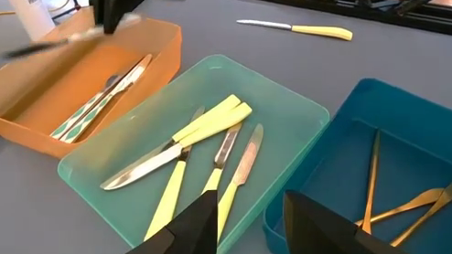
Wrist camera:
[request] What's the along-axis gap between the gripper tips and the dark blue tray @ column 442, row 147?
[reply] 252mm
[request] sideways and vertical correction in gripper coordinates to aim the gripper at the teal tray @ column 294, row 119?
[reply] 86mm to the right and 42mm down
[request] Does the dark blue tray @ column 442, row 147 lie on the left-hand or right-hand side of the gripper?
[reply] right
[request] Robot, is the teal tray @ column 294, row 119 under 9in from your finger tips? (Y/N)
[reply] N
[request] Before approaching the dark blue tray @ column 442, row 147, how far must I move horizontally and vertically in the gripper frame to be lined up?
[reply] 266mm to the right and 68mm down
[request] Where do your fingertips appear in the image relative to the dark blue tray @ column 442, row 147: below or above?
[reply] below
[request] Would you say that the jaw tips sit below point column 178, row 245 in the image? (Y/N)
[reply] N
